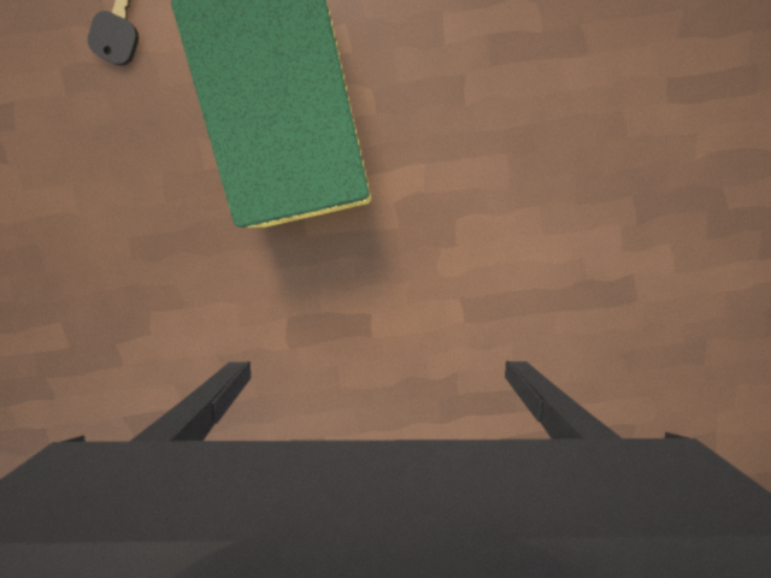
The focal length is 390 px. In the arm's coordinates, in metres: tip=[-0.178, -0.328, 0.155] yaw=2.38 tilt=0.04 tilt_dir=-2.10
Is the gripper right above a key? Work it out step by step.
Key: at (113, 34)
Spot straight below the gripper: (379, 319)
Offset right in the image ≈ -0.131 m
Offset up in the image ≈ 0.143 m
Image right, in the arm's axes = (cos(yaw), sin(yaw)) = (cos(2.38), sin(2.38)) = (-0.724, 0.690)
Image up, in the arm's axes = (-sin(yaw), cos(yaw)) = (-0.690, -0.724)
Move = offset right × image right + offset up × image up = -0.131 × (-0.724, 0.690) + 0.143 × (-0.690, -0.724) = (-0.004, -0.194) m
Target = tip + move = (-0.178, -0.328) + (-0.004, -0.194) = (-0.182, -0.522) m
Distance to move = √((-0.004)² + (-0.194)²) = 0.194 m
Lined up (within 0.02 m)? 0.194 ≥ 0.02, so no
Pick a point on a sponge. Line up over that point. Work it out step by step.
Sponge: at (274, 107)
Spot straight below the gripper: (379, 319)
Offset right in the image ≈ -0.044 m
Offset up in the image ≈ 0.100 m
Image right, in the arm's axes = (cos(yaw), sin(yaw)) = (cos(2.38), sin(2.38)) = (-0.724, 0.690)
Image up, in the arm's axes = (-sin(yaw), cos(yaw)) = (-0.690, -0.724)
Move = offset right × image right + offset up × image up = -0.044 × (-0.724, 0.690) + 0.100 × (-0.690, -0.724) = (-0.037, -0.103) m
Target = tip + move = (-0.178, -0.328) + (-0.037, -0.103) = (-0.215, -0.431) m
Distance to move = √((-0.037)² + (-0.103)²) = 0.109 m
Lined up before the move (within 0.02 m)? 0.109 ≥ 0.02, so no
